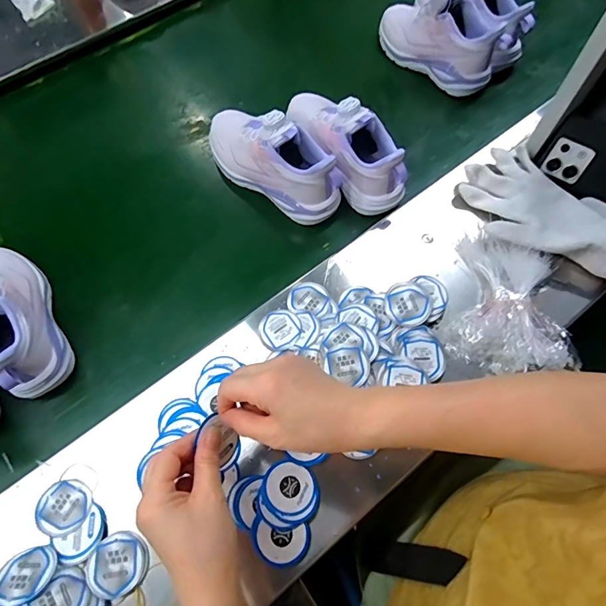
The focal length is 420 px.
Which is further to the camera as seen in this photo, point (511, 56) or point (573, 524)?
point (511, 56)

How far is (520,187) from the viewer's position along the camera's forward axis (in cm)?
52.3

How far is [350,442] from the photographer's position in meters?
0.303

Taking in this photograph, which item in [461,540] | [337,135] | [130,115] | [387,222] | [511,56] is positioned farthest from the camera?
[130,115]

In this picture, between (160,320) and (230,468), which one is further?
(160,320)

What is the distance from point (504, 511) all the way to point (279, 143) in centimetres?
43.1

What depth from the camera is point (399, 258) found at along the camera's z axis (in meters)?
0.569

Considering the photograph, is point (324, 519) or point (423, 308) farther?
point (324, 519)

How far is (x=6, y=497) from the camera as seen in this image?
410 millimetres

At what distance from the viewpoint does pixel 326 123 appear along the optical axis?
53.5cm

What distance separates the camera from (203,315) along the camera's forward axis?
0.512 m

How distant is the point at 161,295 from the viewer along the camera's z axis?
20.41 inches

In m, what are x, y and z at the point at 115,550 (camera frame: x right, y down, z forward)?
(-0.171, 0.227, 0.381)

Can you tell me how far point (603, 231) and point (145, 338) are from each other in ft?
1.796

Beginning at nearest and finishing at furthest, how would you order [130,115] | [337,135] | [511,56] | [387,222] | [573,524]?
1. [573,524]
2. [337,135]
3. [387,222]
4. [511,56]
5. [130,115]

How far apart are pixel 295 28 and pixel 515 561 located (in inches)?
40.18

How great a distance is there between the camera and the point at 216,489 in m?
0.313

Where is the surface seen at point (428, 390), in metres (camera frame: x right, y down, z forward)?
(0.096, 0.067, 0.316)

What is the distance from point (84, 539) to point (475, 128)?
0.710 meters

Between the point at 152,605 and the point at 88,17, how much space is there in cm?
89.1

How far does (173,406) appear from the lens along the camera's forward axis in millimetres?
432

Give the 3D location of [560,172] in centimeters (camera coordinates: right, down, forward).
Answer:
(32.9, -16.7, 53.1)

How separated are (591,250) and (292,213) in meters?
0.350
